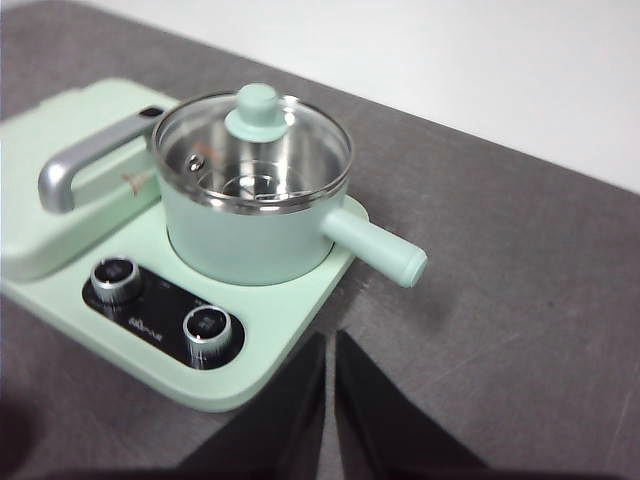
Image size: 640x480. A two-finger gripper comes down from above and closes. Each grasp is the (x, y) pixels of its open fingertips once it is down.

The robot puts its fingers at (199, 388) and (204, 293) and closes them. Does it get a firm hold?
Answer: No

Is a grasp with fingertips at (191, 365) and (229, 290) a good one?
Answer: No

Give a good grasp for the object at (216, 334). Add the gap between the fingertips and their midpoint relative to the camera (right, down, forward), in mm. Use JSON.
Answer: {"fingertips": [[168, 341], [246, 332]], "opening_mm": 54, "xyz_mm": [-87, 71, 327]}

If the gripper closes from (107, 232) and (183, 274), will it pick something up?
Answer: No

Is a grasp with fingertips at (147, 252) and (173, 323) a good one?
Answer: No

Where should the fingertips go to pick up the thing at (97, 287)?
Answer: [[109, 251], [131, 324]]

